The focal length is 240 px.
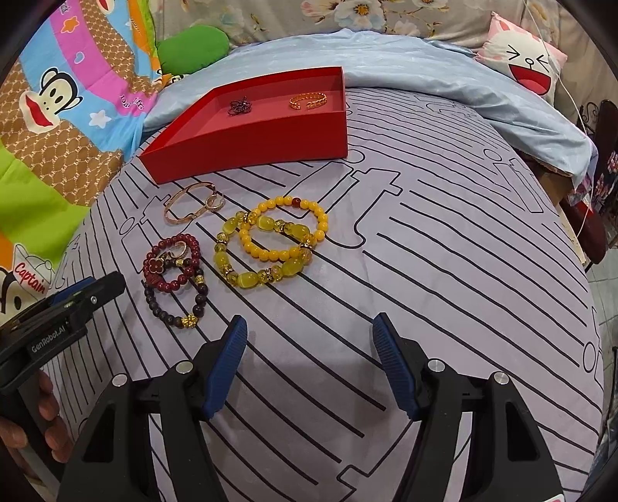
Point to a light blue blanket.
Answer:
(425,58)

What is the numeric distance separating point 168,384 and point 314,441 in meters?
0.082

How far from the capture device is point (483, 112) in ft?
0.997

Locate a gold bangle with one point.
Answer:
(185, 206)

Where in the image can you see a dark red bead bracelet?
(169, 266)

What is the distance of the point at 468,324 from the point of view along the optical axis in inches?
4.67

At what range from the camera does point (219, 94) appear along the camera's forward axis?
347mm

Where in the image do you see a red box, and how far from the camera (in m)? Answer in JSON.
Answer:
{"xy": [247, 142], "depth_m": 0.204}

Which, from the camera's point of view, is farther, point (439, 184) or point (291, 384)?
point (439, 184)

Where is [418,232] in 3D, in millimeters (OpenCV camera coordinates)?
(78, -20, 159)

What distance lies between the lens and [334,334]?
0.430ft

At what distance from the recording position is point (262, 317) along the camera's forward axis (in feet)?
0.472

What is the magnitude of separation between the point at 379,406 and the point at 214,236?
0.171 m

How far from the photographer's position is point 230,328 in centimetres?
10.5

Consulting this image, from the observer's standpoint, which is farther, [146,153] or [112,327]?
[146,153]

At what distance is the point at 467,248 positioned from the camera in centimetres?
14.6

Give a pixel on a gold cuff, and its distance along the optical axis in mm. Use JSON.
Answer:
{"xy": [309, 100], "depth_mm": 322}

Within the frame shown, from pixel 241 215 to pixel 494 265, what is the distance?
193 mm

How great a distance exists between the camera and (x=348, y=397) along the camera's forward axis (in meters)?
0.111

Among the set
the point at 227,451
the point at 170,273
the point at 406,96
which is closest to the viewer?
the point at 227,451

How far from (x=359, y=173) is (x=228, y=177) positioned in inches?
5.22

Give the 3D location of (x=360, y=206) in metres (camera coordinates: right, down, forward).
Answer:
(0.039, -0.042, 0.180)
